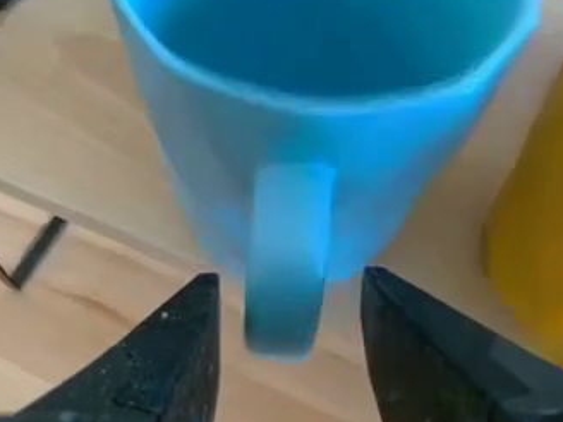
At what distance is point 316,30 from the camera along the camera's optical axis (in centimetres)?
16.3

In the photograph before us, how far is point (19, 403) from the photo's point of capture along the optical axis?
29.1 cm

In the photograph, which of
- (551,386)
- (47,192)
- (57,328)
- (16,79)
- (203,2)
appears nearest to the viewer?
(551,386)

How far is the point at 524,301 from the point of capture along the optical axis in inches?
6.33

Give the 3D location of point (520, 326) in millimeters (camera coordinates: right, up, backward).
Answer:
(69, -33, -167)

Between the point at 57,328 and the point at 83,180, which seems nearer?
the point at 83,180

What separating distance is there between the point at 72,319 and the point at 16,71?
0.157 m

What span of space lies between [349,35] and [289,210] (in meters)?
0.085

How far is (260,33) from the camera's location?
0.161 metres

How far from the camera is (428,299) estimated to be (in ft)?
0.300

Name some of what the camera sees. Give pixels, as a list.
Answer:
- light blue mug (318,83)

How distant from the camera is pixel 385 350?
9.8cm

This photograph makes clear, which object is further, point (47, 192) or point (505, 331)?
point (47, 192)

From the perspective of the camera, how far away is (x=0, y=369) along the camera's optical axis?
29.9 centimetres

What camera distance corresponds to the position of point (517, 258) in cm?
15.7

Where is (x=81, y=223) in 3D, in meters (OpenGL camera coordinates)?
(-0.070, -0.004, -0.191)

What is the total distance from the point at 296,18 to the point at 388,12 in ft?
0.084

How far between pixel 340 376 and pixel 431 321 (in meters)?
0.236
